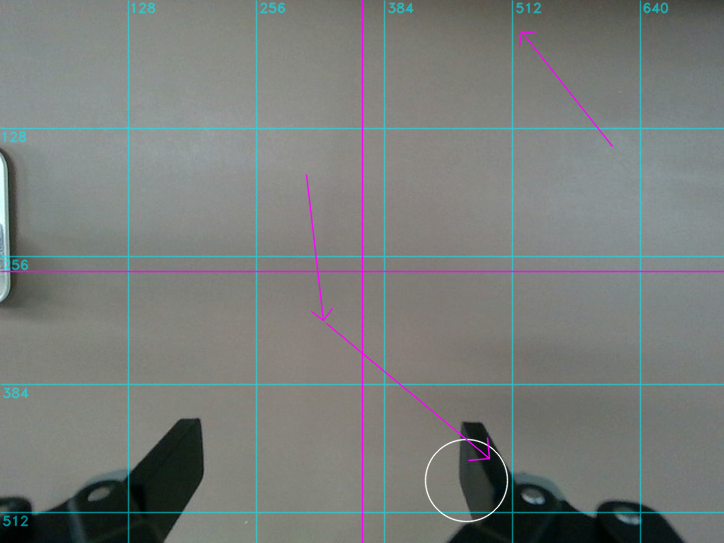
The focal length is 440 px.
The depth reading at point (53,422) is 62.4 cm.
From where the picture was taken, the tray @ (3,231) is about 58.0 cm away.
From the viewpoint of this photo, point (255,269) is 59.2 cm away.
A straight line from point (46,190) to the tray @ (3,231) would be 7.8 cm long.
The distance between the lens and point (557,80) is 55.4 cm.
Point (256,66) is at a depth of 55.8 cm.
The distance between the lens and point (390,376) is 60.7 cm.
